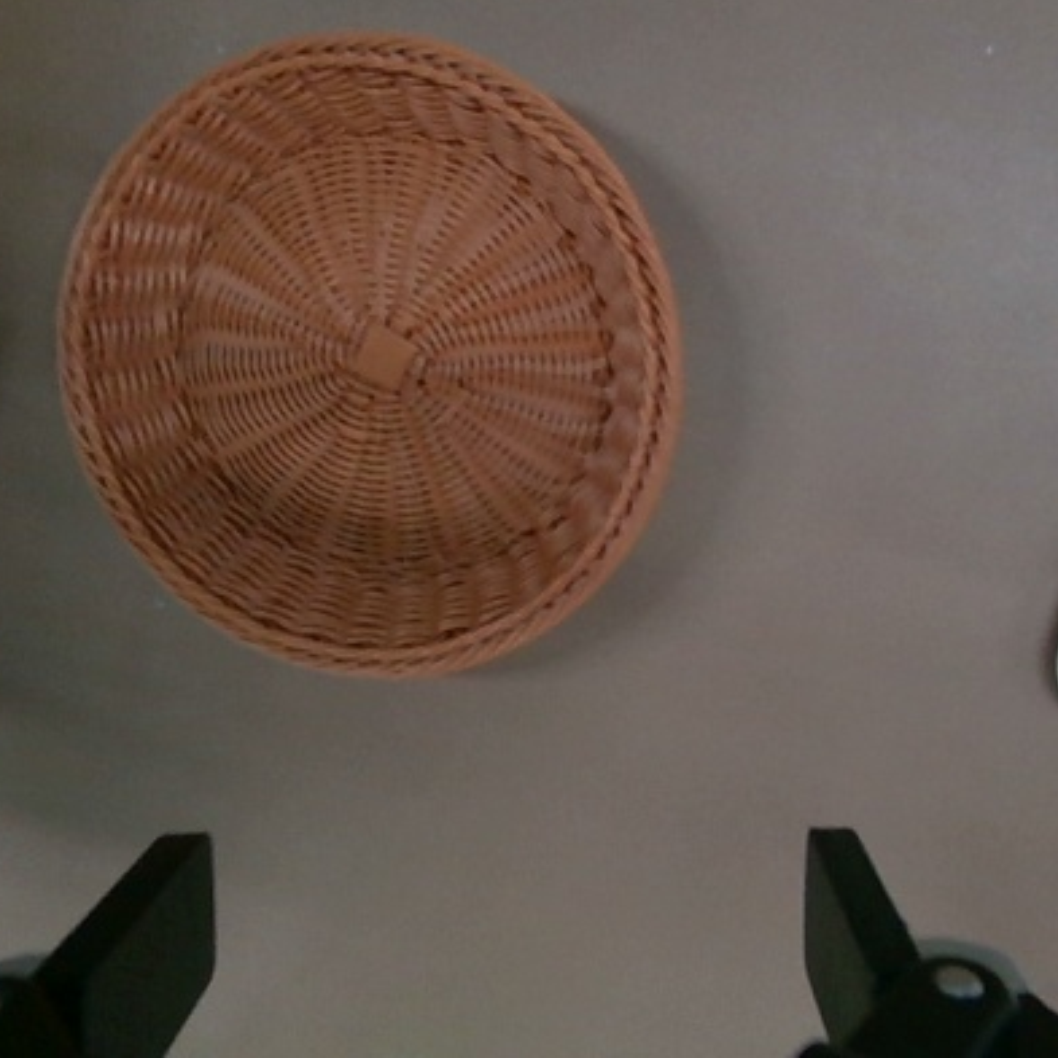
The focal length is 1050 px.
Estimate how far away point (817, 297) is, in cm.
50.4
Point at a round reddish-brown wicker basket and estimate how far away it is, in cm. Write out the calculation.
Position in the image: (370, 329)
Edge pixels: (370, 36), (370, 671)
Span in the image = 671 - 36 = 635 px
Actual span ~ 28.7 cm
Distance from the camera = focal length * actual span / span in the image = 1050 * 28.7 / 635 = 47.5 cm
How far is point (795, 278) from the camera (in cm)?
50.4
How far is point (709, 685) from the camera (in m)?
0.538
